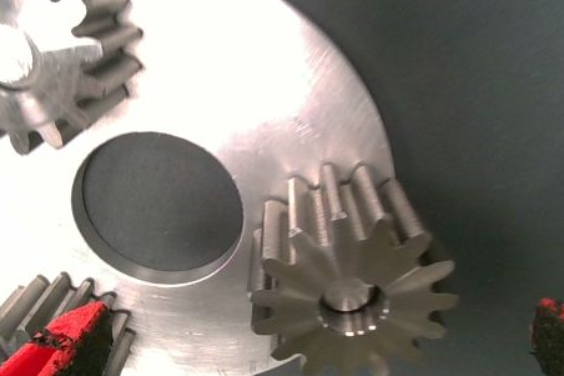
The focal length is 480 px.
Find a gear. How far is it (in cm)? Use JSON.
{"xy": [342, 281], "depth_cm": 11.5}
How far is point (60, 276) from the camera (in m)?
0.149
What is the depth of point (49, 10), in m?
0.094
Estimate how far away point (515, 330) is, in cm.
16.5
